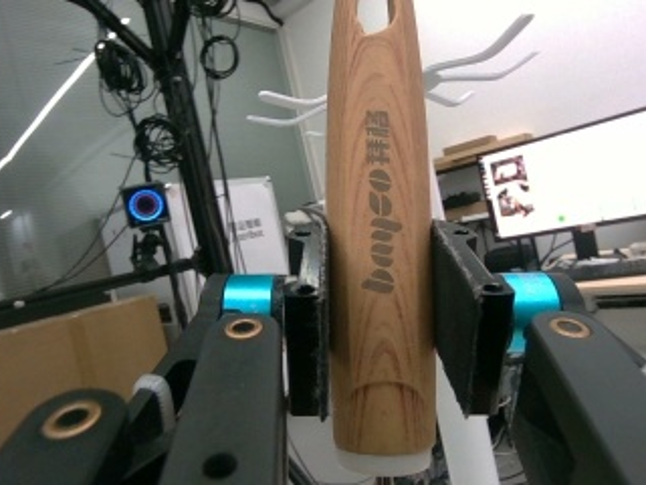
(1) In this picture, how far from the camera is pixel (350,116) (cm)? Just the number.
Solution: 10.2
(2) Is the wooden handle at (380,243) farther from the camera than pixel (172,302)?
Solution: No
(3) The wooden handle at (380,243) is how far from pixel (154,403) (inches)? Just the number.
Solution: 2.1
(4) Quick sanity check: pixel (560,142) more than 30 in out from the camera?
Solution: Yes
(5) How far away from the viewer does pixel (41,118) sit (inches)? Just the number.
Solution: 94.5
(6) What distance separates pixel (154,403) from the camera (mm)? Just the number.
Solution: 65
